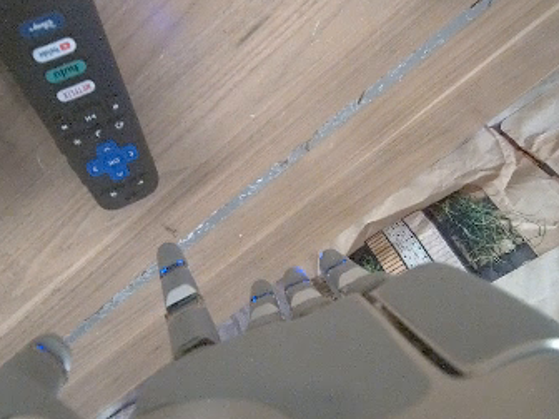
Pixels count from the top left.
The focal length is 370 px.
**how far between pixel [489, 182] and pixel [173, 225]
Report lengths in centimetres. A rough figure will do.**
Around 43 cm.

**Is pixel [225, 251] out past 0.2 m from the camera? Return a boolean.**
True

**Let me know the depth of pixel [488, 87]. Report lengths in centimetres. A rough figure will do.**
Around 47 cm.

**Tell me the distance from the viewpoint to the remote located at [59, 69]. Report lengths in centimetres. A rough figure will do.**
Around 15 cm.

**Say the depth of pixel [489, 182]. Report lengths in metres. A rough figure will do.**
Around 0.53 m.

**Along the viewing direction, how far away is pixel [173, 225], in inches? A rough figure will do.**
Around 12 in.

